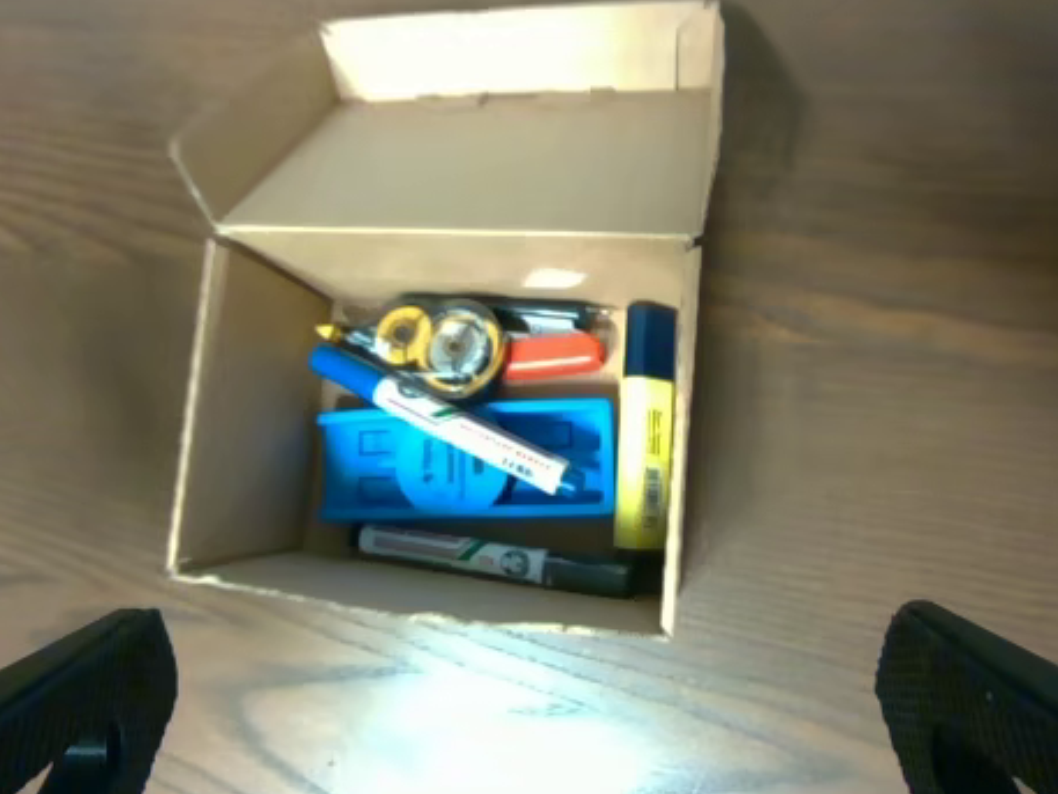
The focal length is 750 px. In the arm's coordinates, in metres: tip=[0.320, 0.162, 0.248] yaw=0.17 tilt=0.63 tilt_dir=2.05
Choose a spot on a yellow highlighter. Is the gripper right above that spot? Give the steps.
Yellow highlighter: pixel (647, 390)
Spot straight below the gripper: (642, 556)
Error right in the image ~ 0.004 m
Error up in the image ~ 0.072 m
Image right, in the arm's axes = (cos(yaw), sin(yaw)) = (cos(0.17), sin(0.17)) = (0.986, 0.169)
Image up, in the arm's axes = (-sin(yaw), cos(yaw)) = (-0.169, 0.986)
Move = error right * image right + error up * image up = 0.004 * (0.986, 0.169) + 0.072 * (-0.169, 0.986) = (-0.008, 0.072) m
New position = tip + move = (0.320, 0.162) + (-0.008, 0.072) = (0.312, 0.234) m
Distance to move = sqrt((-0.008)**2 + 0.072**2) = 0.072 m
Lined up (within 0.02 m)? 0.072 >= 0.02, so no
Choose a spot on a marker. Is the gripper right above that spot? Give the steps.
Marker: pixel (420, 410)
Spot straight below the gripper: (642, 556)
Error right in the image ~ -0.095 m
Error up in the image ~ 0.064 m
Image right, in the arm's axes = (cos(yaw), sin(yaw)) = (cos(0.17), sin(0.17)) = (0.986, 0.169)
Image up, in the arm's axes = (-sin(yaw), cos(yaw)) = (-0.169, 0.986)
Move = error right * image right + error up * image up = -0.095 * (0.986, 0.169) + 0.064 * (-0.169, 0.986) = (-0.104, 0.047) m
New position = tip + move = (0.320, 0.162) + (-0.104, 0.047) = (0.216, 0.209) m
Distance to move = sqrt((-0.104)**2 + 0.047**2) = 0.114 m
Lined up (within 0.02 m)? 0.114 >= 0.02, so no
